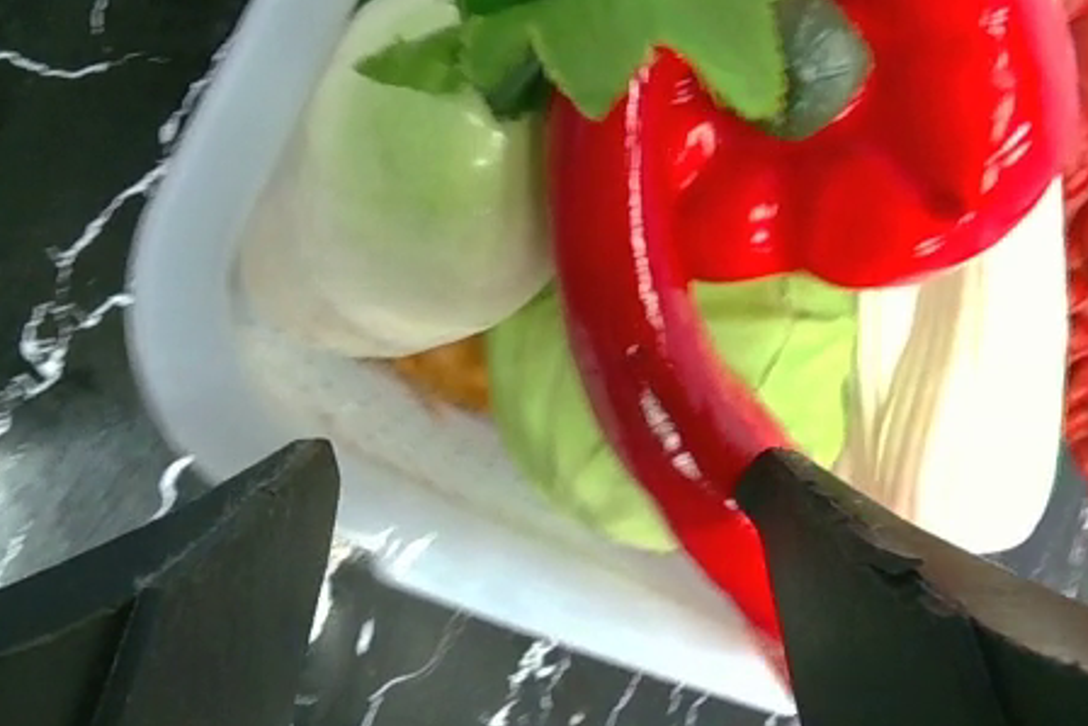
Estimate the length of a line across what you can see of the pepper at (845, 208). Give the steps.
Physical span ≈ 7.0 cm
Edges: (555, 247), (1050, 181)
Span in pixels = √((1050 − 555)² + (247 − 181)²) = 499 px
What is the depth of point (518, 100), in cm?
13.2
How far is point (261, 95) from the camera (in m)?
0.142
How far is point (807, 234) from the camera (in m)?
0.142
